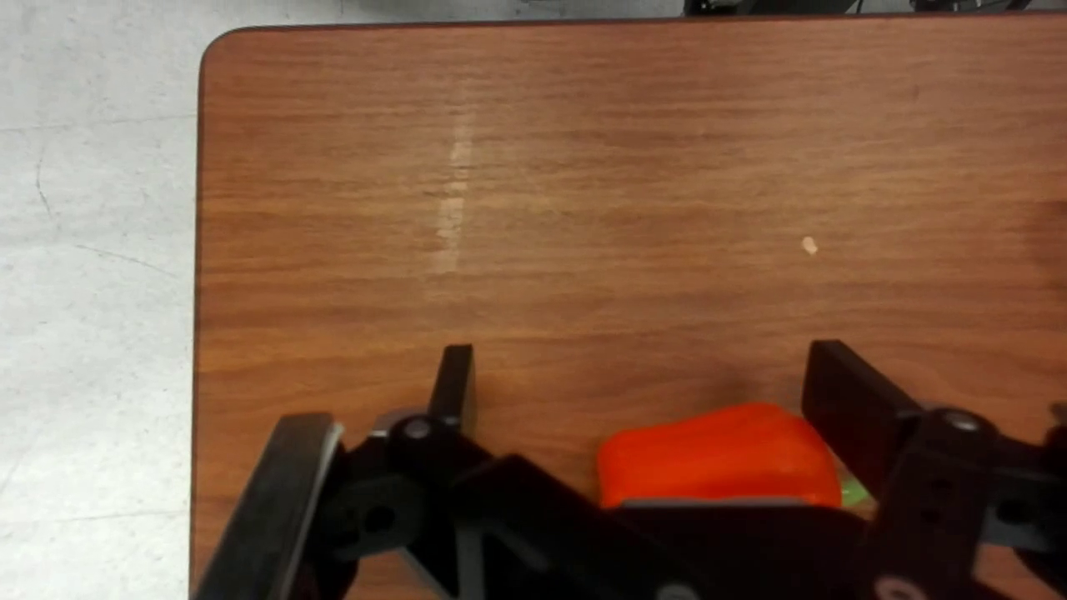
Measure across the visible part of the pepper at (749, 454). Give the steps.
Actual size ≈ 5.9 cm
Opposite edges: (597, 455), (833, 454)
Size in pixels = √((833 − 597)² + (455 − 454)²) = 236 px
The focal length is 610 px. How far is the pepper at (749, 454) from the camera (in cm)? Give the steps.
Depth = focal length × actual size ÷ size in pixels = 610 × 5.9 ÷ 236 = 15.2 cm
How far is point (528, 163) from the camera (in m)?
0.19
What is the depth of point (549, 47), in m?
0.19
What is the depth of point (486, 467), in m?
0.10
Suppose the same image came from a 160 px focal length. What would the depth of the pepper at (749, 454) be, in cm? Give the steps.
Depth = focal length × actual size ÷ size in pixels = 160 × 5.9 ÷ 236 = 4.0 cm
